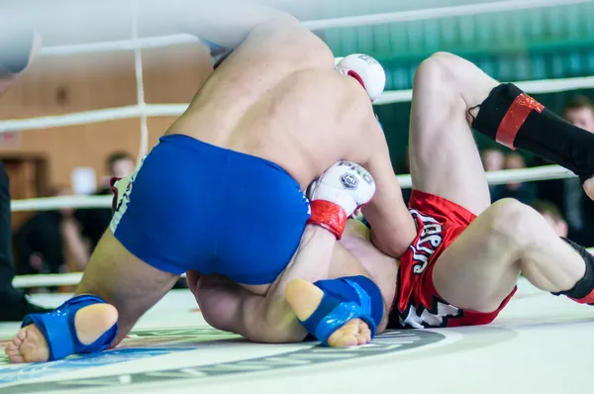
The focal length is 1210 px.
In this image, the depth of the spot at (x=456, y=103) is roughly 3.29 metres.
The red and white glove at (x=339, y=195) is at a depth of 2.83 metres.
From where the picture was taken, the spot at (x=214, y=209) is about 2.69 metres away.
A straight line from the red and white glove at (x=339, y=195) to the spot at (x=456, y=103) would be 0.63 metres long.
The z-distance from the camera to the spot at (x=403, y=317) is 3.06 metres.
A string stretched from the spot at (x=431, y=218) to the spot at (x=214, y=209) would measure 0.74 metres.
